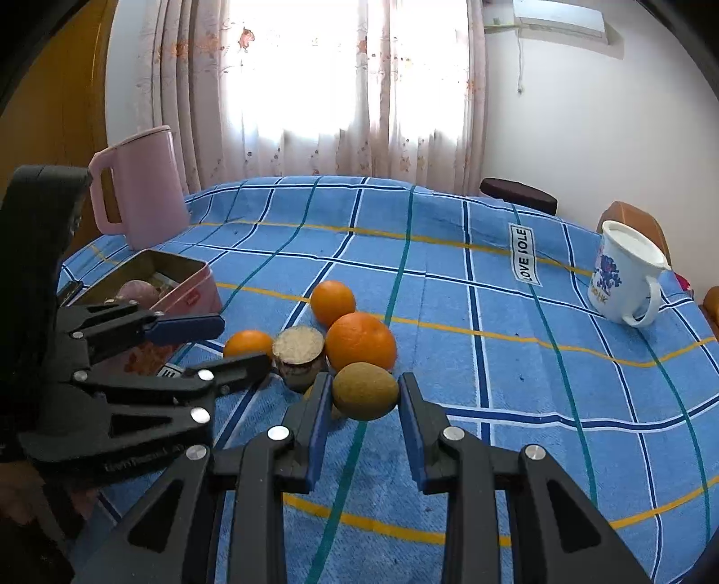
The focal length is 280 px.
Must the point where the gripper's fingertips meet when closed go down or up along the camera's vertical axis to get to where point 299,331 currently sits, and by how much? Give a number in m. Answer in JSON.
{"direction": "up", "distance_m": 0.022}

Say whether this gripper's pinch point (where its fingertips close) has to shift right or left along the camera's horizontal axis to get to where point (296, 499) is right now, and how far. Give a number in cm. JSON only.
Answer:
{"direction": "left", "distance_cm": 3.5}

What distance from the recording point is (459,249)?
1.070 feet

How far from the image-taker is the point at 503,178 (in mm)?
1983

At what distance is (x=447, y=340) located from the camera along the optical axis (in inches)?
8.17

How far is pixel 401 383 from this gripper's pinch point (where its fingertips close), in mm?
24

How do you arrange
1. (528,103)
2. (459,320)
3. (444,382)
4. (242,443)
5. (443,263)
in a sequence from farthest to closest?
(528,103) → (443,263) → (459,320) → (444,382) → (242,443)

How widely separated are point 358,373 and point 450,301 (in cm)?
16.3

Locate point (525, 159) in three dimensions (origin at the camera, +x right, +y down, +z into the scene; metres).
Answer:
(1.374, -1.259, 1.767)

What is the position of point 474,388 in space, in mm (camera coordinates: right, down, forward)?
(75, 53, 169)

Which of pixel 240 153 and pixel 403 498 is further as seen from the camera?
pixel 240 153

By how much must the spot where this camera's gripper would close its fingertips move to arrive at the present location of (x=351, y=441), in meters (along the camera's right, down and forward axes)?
(-0.007, 0.039, 0.016)

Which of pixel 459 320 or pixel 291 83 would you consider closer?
pixel 459 320

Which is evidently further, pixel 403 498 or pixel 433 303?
pixel 433 303

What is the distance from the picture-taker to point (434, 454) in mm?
71

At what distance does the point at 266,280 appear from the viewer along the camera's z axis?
10.88 inches

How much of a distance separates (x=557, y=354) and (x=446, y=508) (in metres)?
0.159

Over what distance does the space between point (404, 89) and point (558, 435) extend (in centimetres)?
176.1

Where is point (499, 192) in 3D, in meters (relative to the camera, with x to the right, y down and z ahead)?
(0.951, -0.818, 1.629)

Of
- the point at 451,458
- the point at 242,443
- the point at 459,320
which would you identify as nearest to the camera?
the point at 451,458

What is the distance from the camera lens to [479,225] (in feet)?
1.063

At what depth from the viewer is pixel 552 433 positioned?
13.2 cm

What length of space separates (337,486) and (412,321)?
144mm

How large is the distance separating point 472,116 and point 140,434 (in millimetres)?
2451

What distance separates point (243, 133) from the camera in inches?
34.29

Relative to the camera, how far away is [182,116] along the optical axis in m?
0.660

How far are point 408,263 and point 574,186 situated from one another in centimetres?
226.3
